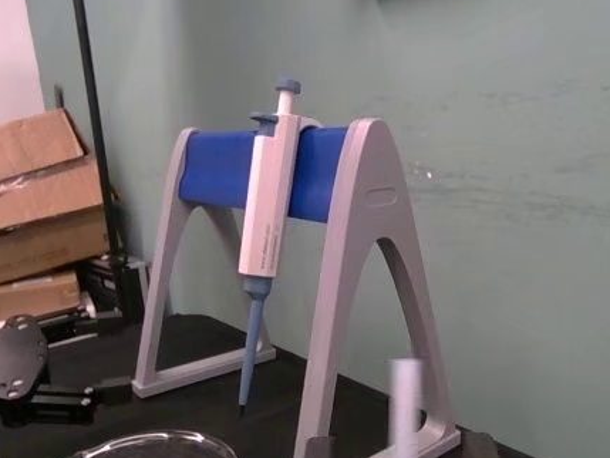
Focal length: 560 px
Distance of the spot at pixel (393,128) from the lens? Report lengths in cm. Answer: roughly 85.7 centimeters
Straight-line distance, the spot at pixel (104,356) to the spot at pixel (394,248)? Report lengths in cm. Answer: roughly 47.9 centimeters
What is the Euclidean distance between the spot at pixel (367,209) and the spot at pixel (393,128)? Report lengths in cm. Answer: roughly 51.4 centimeters
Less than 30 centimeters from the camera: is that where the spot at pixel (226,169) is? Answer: no
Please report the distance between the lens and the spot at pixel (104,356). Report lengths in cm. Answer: roughly 72.5 centimeters
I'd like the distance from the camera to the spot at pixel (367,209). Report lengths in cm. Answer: roughly 37.2 centimeters
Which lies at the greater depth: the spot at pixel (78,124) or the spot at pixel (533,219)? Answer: the spot at pixel (78,124)
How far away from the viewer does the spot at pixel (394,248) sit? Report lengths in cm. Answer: roughly 39.4 centimeters
